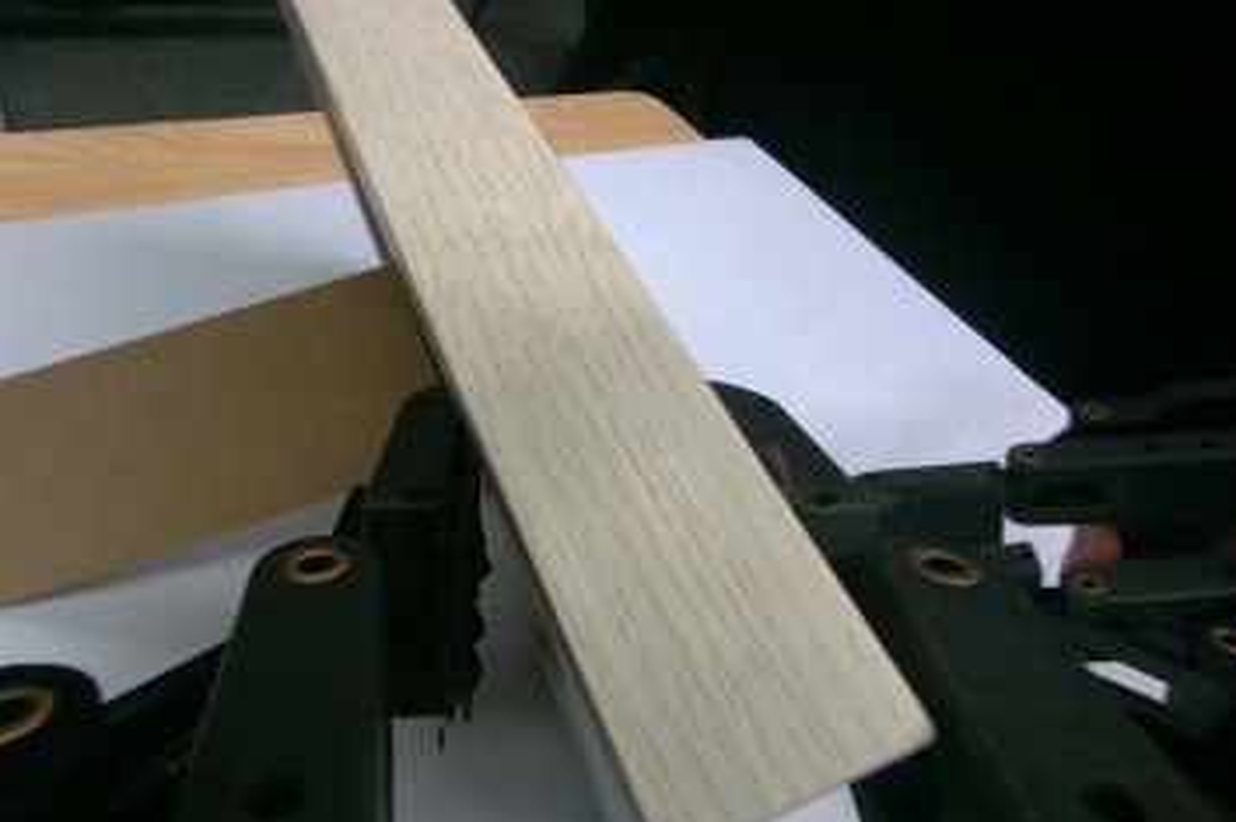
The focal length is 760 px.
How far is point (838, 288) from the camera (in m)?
0.440
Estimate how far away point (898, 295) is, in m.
0.454
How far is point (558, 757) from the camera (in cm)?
22.9
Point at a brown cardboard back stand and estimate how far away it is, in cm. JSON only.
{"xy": [124, 456], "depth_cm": 20.9}
